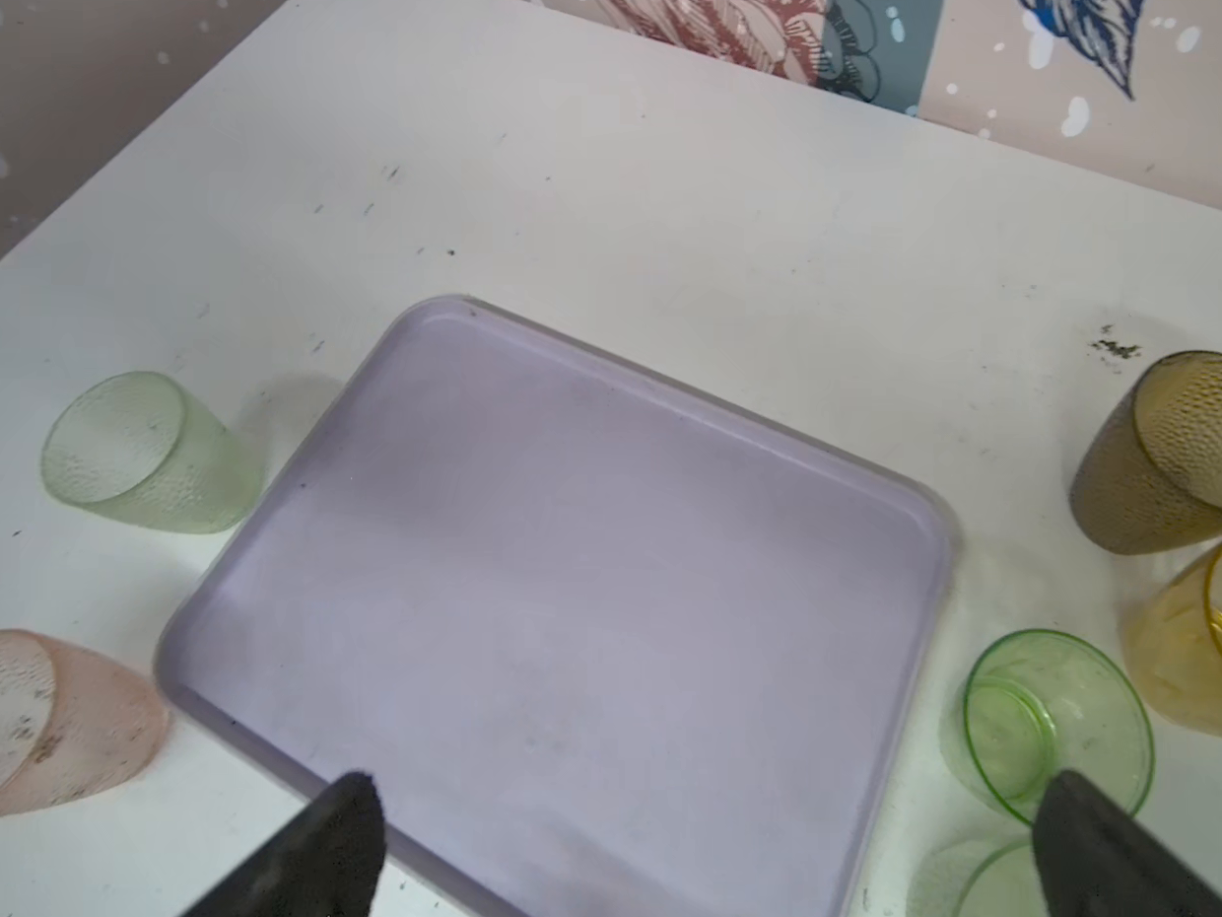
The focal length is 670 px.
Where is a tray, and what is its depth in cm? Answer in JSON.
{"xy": [559, 597], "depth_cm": 37.3}
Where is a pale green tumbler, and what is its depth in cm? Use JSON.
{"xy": [177, 465], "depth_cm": 34.4}
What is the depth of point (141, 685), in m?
0.345
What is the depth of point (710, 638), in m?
0.359
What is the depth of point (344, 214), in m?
0.510
